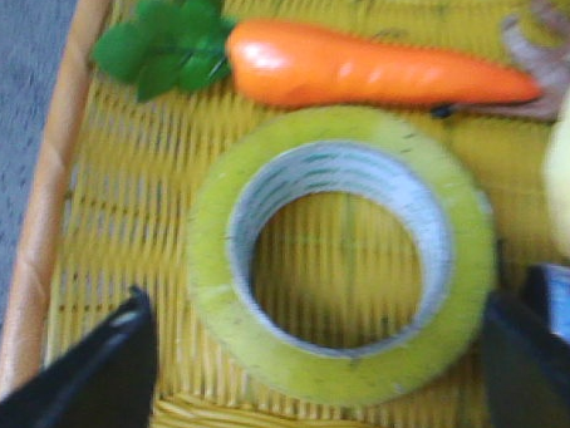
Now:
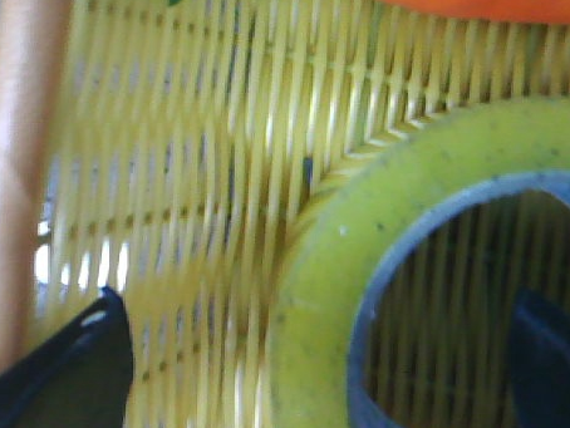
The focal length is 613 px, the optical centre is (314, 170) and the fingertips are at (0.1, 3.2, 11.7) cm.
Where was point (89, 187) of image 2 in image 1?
[93, 181]
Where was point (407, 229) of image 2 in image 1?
[256, 172]
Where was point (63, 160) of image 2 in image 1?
[81, 161]
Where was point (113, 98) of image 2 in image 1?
[108, 140]
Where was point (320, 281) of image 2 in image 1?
[211, 199]
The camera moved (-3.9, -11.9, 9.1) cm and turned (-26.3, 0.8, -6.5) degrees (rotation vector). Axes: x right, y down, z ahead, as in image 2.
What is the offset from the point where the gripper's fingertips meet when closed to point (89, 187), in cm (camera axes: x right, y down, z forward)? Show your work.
In image 1: (93, 181)
Lens distortion: small
With the camera's turn undone = (93, 181) rotated by (26.3, -0.8, 6.5) degrees = (74, -150)
Parallax in y = -150 − 187 = -337 px
Pixels from centre = -150 − 170 = -320 px
Depth = (focal length × move down − pixels from centre × move ahead) / parallax = (613 × (-11.9) − (-320) × 9.1) / (-337) = (-7294.7 − (-2912)) / (-337) = -4382.7 / (-337) = 13.0 cm
Right of the camera = (x − centre x) × depth / focal length = (89 − 314) × 13.0 / 613 = -4.8 cm
Down from the camera = (y − centre y) × depth / focal length = (187 − 170) × 13.0 / 613 = 0.4 cm
Offset = (right, down, depth) − fingertips = (-4.8, 0.4, 13.0) − (0.1, 3.2, 11.7) = (-4.9, -2.8, 1.3) cm
If I closed now, would that point be between the fingertips? no
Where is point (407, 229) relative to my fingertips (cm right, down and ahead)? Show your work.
In image 1: (256, 172)
Lens distortion: small
With the camera's turn undone = (256, 172) rotated by (26.3, -0.8, 6.5) degrees = (258, -138)
Parallax in y = -138 − 229 = -367 px
Pixels from centre = -138 − 170 = -308 px
Depth = (focal length × move down − pixels from centre × move ahead) / parallax = (613 × (-11.9) − (-308) × 9.1) / (-367) = (-7294.7 − (-2802.8)) / (-367) = -4491.9 / (-367) = 12.2 cm
Right of the camera = (x − centre x) × depth / focal length = (407 − 314) × 12.2 / 613 = 1.9 cm
Down from the camera = (y − centre y) × depth / focal length = (229 − 170) × 12.2 / 613 = 1.2 cm
Offset = (right, down, depth) − fingertips = (1.9, 1.2, 12.2) − (0.1, 3.2, 11.7) = (1.8, -2.0, 0.5) cm
If I closed now, would that point be between the fingertips? maybe
